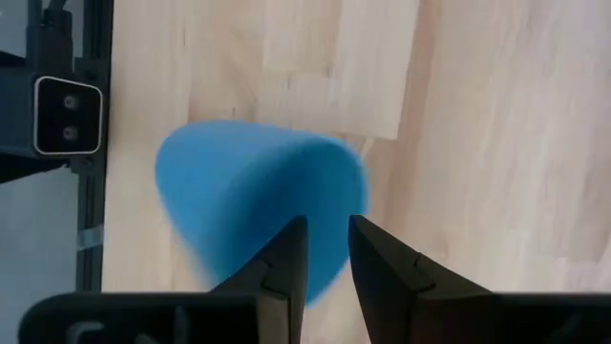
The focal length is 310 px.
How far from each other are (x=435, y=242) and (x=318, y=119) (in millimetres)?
110

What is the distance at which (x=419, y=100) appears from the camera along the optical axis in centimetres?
19.2

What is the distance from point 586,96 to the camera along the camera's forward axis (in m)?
0.184

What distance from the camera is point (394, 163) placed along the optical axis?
0.651ft

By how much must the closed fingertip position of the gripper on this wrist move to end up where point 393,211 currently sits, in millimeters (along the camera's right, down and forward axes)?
(48, 5, 93)

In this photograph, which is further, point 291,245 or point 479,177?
point 479,177

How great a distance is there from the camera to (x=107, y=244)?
22.3 cm

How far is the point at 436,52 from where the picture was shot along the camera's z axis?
18.8cm

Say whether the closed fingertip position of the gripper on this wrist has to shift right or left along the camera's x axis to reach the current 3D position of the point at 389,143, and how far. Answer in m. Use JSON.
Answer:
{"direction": "right", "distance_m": 0.044}

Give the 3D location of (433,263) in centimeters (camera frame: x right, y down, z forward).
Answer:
(3.0, 2.0, 7.1)

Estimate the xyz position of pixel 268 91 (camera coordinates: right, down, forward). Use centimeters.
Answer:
(-2.2, -5.4, 20.0)

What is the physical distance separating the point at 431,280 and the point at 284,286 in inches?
1.18

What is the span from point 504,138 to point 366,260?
0.155m

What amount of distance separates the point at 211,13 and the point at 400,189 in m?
0.165

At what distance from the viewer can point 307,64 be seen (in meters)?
0.195

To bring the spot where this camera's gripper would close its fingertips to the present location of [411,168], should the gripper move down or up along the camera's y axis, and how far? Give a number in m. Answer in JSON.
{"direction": "up", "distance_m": 0.023}

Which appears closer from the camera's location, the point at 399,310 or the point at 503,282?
the point at 399,310

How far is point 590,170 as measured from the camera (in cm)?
18.9

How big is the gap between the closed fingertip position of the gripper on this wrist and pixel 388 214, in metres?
0.104

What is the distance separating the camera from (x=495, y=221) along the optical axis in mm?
198

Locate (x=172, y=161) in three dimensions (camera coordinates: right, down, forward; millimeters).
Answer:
(-82, -9, 194)

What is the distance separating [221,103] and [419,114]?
12.6cm

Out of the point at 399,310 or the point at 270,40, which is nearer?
the point at 399,310

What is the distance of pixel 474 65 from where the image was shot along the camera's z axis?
7.37 inches

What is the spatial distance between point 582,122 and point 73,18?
0.319m
